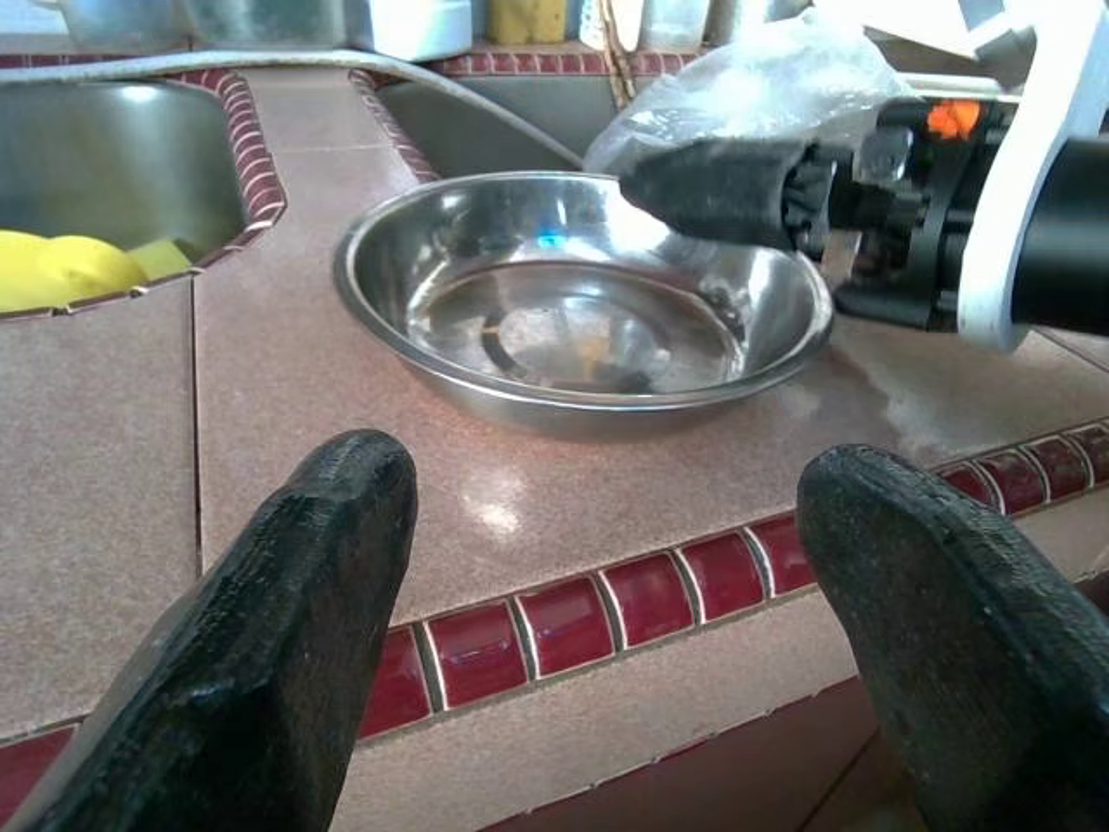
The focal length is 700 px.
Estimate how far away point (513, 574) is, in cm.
14.9
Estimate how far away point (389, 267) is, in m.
0.211
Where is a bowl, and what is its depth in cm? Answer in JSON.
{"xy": [538, 299], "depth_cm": 24.1}
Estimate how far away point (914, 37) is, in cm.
52.7
